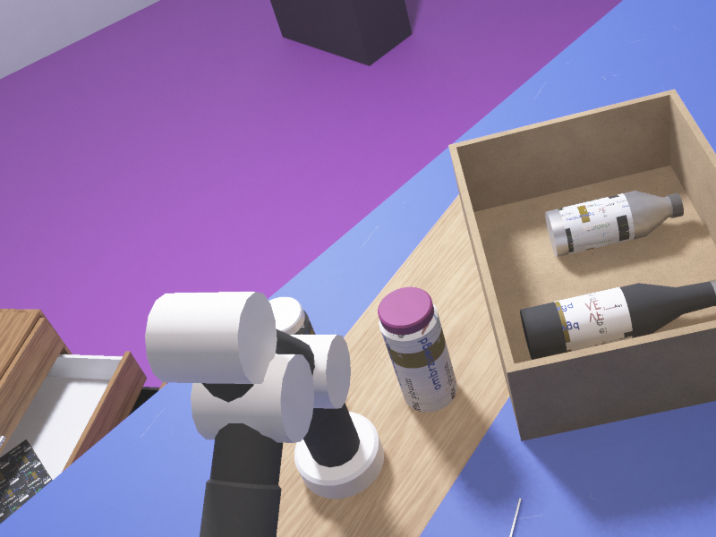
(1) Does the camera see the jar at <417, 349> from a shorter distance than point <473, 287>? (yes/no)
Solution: yes
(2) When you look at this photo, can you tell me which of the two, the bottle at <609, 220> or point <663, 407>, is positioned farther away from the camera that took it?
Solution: bottle at <609, 220>
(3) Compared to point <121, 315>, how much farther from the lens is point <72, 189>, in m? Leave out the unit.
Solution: 0.58
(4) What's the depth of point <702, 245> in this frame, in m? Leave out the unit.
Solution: 1.11
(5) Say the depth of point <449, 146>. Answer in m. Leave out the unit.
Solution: 1.19
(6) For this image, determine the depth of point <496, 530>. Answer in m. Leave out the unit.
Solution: 0.91
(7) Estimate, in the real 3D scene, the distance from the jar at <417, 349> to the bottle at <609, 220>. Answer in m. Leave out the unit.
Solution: 0.33
